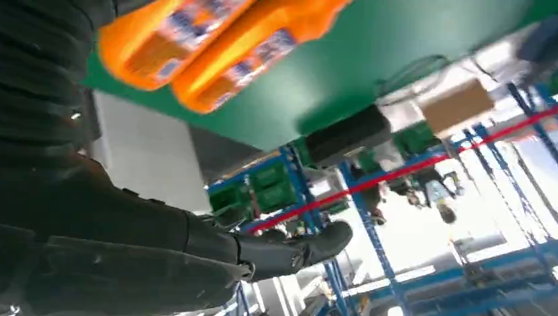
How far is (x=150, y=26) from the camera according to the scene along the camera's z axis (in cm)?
27.3

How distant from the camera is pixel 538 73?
0.841 meters

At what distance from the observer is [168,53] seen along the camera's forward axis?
12.16 inches

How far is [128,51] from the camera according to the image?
0.959ft

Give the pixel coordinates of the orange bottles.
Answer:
(197,45)

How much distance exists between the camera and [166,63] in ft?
1.046
